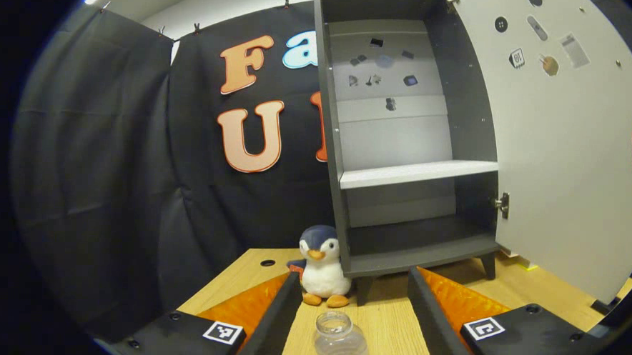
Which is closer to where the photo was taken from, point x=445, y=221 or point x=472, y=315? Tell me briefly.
Weighing point x=445, y=221 against point x=472, y=315 for camera distance, the nearer is point x=472, y=315.
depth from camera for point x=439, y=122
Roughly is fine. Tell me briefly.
Point x=439, y=122 appears at a camera distance of 67 centimetres.
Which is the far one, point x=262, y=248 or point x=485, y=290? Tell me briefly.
Of point x=262, y=248 and point x=485, y=290, the camera is farther from point x=262, y=248.
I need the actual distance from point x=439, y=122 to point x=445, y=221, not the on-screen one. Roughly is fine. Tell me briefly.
The vector from point x=439, y=122 to point x=445, y=221 has a length of 38 centimetres.
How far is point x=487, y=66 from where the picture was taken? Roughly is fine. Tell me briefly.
The camera is separated from point x=487, y=66 by 33 centimetres.
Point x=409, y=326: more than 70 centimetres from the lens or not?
no
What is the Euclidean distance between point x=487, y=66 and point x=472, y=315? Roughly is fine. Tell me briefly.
The distance from point x=487, y=66 to point x=472, y=315 is 53 centimetres.
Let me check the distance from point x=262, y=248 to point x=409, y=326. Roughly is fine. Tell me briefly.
The real-world distance between point x=262, y=248 and point x=409, y=326 is approximately 83 centimetres.
